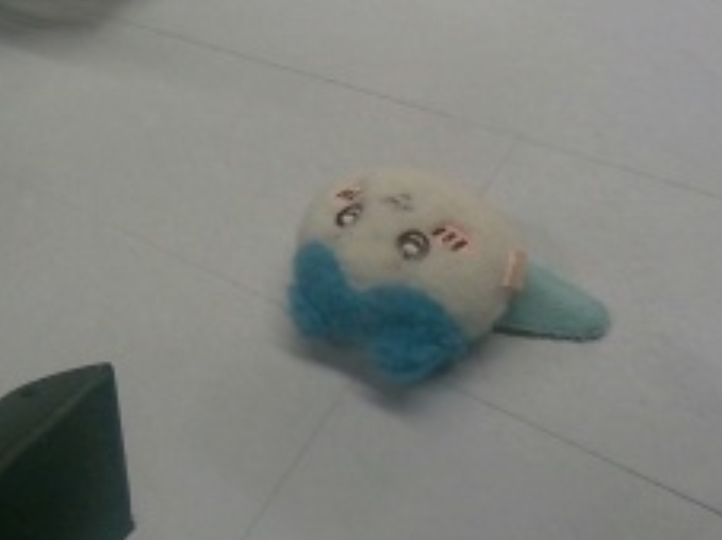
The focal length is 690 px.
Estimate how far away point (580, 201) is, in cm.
21.5
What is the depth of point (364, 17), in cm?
28.0
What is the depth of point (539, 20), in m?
0.260
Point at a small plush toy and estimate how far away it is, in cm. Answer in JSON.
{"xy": [418, 277], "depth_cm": 17.3}
